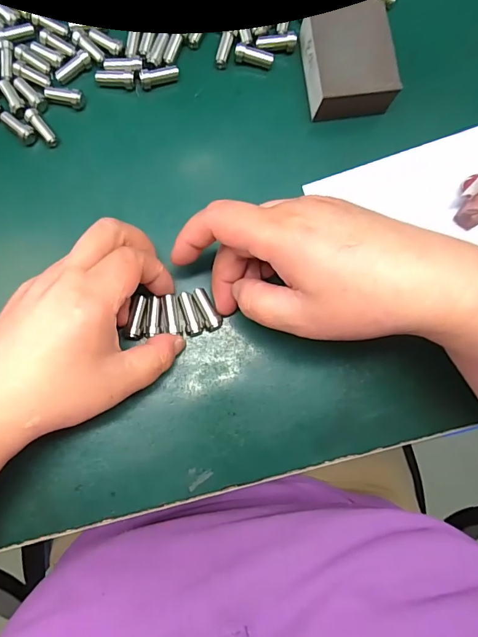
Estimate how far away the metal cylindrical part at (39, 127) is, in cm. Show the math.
Edges: (26, 109), (55, 146)
Actual span ≈ 3.2 cm
Apparent span = sqrt((55 - 26)^2 + (146 - 109)^2) = 47 px
Focal length ≈ 410 px
Distance from the camera = focal length * actual span / apparent span = 410 * 3.2 / 47 = 27.9 cm
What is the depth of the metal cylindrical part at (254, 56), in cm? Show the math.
Edges: (234, 51), (273, 63)
Actual span ≈ 2.8 cm
Apparent span = sqrt((273 - 234)^2 + (63 - 51)^2) = 41 px
Distance from the camera = focal length * actual span / apparent span = 410 * 2.8 / 41 = 28.0 cm
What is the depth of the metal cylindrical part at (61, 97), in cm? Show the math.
Edges: (43, 90), (85, 102)
Actual span ≈ 2.9 cm
Apparent span = sqrt((85 - 43)^2 + (102 - 90)^2) = 44 px
Distance from the camera = focal length * actual span / apparent span = 410 * 2.9 / 44 = 27.0 cm
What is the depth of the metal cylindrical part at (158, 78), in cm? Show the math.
Edges: (139, 80), (179, 75)
Actual span ≈ 2.7 cm
Apparent span = sqrt((179 - 139)^2 + (80 - 75)^2) = 40 px
Distance from the camera = focal length * actual span / apparent span = 410 * 2.7 / 40 = 27.7 cm
